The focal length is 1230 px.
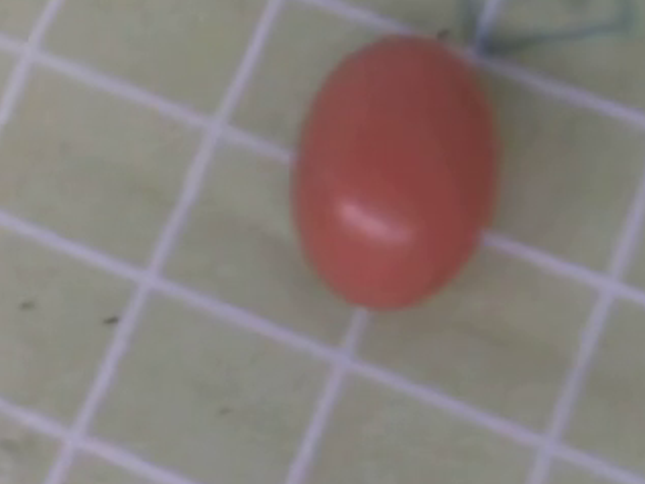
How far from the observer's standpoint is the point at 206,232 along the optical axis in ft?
0.925

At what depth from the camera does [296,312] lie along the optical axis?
27.4cm

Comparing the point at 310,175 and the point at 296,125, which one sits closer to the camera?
the point at 310,175

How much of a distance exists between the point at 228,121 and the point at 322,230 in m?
0.054

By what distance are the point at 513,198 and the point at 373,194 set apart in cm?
4.8

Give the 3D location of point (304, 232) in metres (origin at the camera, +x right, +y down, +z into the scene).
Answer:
(-0.004, -0.002, 0.252)

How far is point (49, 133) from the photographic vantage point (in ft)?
0.961

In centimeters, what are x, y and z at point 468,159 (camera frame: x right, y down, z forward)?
(2.9, -1.6, 24.7)

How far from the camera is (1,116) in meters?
0.295

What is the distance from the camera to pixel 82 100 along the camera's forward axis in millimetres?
294

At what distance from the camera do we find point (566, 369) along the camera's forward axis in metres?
0.263

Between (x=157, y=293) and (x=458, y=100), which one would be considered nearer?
(x=458, y=100)

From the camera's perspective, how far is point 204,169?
0.286 m

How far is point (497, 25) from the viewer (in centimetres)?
29.0

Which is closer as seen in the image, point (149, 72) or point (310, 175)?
point (310, 175)

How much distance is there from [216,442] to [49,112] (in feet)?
0.284

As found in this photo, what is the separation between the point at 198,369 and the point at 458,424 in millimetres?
59

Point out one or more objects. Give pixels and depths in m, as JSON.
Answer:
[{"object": "egg", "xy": [393, 167], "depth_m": 0.242}]
